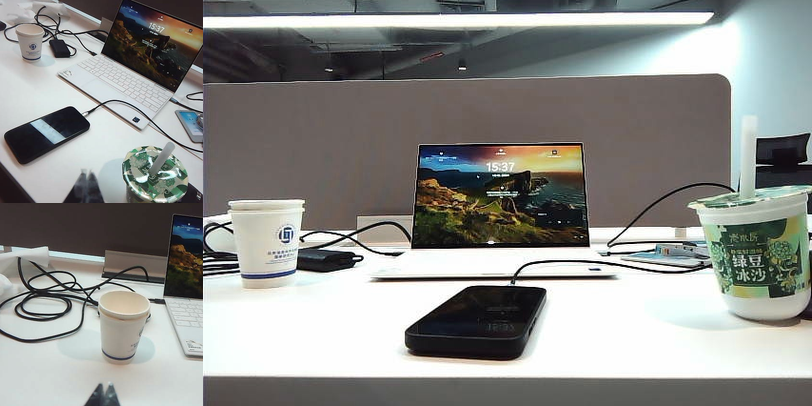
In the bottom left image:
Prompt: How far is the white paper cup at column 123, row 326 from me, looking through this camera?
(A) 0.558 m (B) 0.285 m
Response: B

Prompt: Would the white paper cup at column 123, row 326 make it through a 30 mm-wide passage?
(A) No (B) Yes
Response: A

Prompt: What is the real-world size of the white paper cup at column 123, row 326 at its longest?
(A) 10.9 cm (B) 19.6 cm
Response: A

